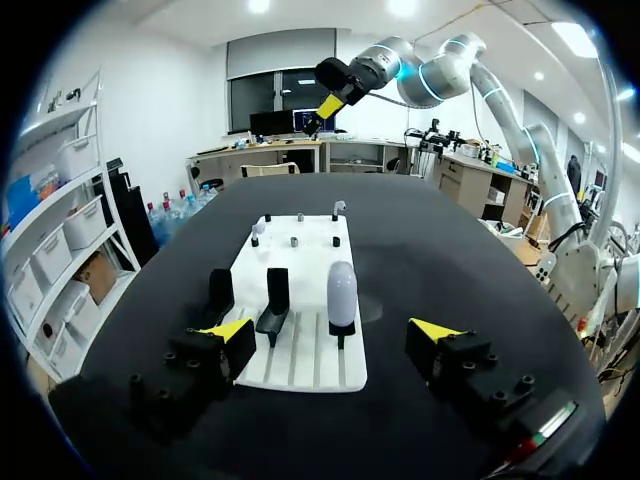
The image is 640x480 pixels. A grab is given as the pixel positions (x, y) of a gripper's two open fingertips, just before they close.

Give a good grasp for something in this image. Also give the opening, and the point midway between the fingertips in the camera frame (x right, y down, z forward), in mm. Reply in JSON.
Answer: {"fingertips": [[238, 247], [279, 234]], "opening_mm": 66, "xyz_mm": [-102, -6, 297]}

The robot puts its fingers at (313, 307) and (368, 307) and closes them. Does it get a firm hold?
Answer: Yes

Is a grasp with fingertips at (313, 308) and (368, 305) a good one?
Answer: Yes

